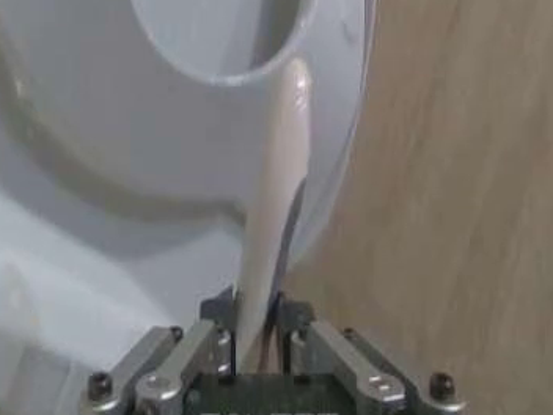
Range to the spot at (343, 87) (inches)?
about 17.7 inches
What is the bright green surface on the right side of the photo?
That surface is brown, not green.
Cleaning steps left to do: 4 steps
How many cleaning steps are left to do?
There are 4 steps left to do.
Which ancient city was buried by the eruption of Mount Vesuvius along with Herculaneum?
Pompeii was buried along with Herculaneum.
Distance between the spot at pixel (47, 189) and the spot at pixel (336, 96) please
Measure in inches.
about 9.5 inches
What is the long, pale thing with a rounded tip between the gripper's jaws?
It looks like a handle
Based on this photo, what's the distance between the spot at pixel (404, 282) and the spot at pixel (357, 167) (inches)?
about 7.1 inches
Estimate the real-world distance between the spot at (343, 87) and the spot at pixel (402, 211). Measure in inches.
about 14.3 inches
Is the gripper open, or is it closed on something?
Closed on something
